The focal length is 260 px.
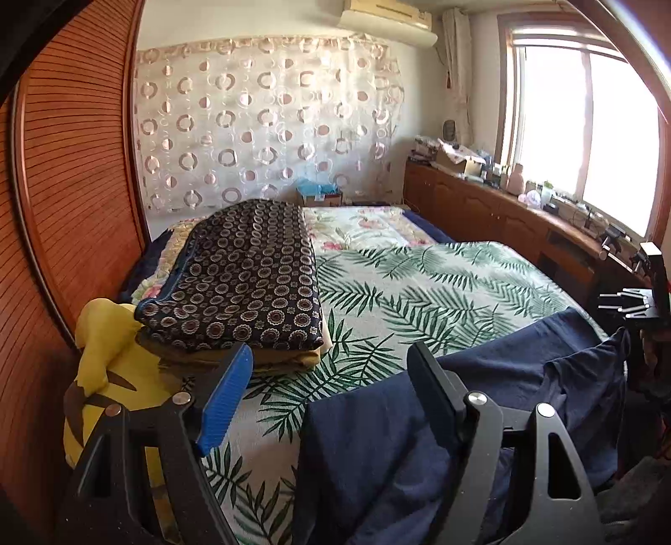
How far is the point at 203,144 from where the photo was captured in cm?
159.3

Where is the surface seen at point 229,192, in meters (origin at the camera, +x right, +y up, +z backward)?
(-0.791, 0.707, -1.863)

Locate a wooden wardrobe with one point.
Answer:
[71, 189]

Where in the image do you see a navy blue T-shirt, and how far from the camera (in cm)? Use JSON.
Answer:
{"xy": [528, 374], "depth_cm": 23.0}

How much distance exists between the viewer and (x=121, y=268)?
77.4 centimetres

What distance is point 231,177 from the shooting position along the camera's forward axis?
180.6 centimetres

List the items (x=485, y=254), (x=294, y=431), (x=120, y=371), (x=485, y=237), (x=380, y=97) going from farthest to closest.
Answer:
(x=380, y=97), (x=485, y=237), (x=485, y=254), (x=120, y=371), (x=294, y=431)

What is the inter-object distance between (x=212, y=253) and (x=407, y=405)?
0.293 m

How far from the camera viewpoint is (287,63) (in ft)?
4.630

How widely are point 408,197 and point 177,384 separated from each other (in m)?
2.399

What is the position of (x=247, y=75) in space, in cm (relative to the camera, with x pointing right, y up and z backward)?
(-60.7, 152.1, -139.2)

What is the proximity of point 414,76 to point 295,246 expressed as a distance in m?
2.395

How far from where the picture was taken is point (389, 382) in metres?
0.238

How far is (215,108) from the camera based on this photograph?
4.812 ft

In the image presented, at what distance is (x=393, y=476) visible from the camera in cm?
15.7

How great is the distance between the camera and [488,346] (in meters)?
0.258

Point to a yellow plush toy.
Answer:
[105, 361]

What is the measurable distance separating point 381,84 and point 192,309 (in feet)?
7.439

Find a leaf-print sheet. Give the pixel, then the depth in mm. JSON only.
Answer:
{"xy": [420, 285], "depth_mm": 383}

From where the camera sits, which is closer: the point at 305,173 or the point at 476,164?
the point at 476,164

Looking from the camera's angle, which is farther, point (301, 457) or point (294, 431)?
point (294, 431)
